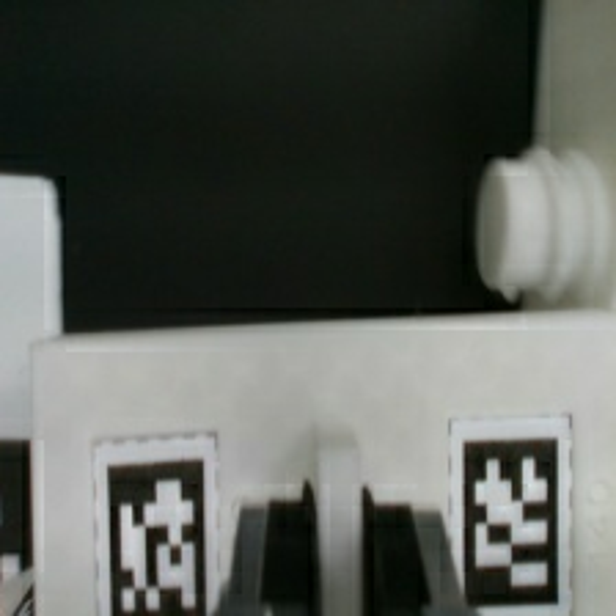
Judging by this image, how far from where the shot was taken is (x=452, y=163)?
14.8 cm

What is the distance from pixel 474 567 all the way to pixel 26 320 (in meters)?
0.147

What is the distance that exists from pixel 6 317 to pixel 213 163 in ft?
0.248

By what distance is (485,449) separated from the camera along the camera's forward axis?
0.368 ft

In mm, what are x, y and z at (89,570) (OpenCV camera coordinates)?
(-57, 38, 111)

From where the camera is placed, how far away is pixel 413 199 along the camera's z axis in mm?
149

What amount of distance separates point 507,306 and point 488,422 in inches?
1.97

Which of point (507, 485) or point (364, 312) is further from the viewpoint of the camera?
point (364, 312)

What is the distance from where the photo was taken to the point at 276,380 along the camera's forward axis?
0.362 ft

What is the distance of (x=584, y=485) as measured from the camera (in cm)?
11.3

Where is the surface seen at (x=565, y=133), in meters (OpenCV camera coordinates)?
(0.075, -0.028, 0.130)

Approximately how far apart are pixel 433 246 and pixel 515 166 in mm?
38

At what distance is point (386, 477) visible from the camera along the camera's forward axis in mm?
112

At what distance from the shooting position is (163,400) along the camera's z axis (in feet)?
0.361

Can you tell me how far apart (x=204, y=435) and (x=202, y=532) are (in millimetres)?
14

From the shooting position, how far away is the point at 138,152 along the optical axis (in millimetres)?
144

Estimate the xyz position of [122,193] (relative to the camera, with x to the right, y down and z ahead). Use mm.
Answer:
(-63, -21, 145)

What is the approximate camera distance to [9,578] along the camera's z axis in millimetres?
150

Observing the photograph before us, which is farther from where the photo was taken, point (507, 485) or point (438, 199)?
point (438, 199)

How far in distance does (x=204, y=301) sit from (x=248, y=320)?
1.5cm

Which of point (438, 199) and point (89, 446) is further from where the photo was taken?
point (438, 199)
